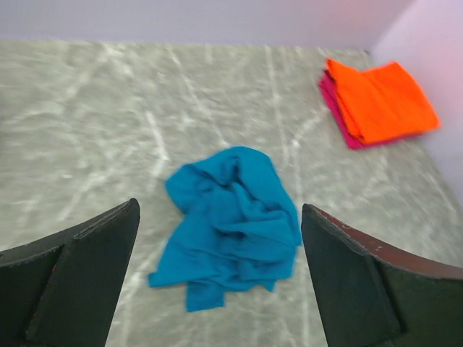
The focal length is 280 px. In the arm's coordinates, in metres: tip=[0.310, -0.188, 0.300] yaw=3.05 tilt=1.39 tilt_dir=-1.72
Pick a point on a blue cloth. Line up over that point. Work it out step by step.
Blue cloth: at (236, 238)
Going straight down, the gripper lands at: (162, 279)
Error right in the image ~ 0.082 m
Error up in the image ~ 0.048 m
Image right, in the arm's axes = (cos(yaw), sin(yaw)) = (cos(3.05), sin(3.05)) = (-0.996, 0.091)
Image up, in the arm's axes = (-sin(yaw), cos(yaw)) = (-0.091, -0.996)
Move = error right * image right + error up * image up = 0.082 * (-0.996, 0.091) + 0.048 * (-0.091, -0.996) = (-0.086, -0.040) m
Target = tip + move = (0.310, -0.188) + (-0.086, -0.040) = (0.224, -0.228) m
Length of the move = sqrt((-0.086)**2 + (-0.040)**2) = 0.095 m
Lined up already (within 0.02 m)? 0.095 >= 0.02, so no
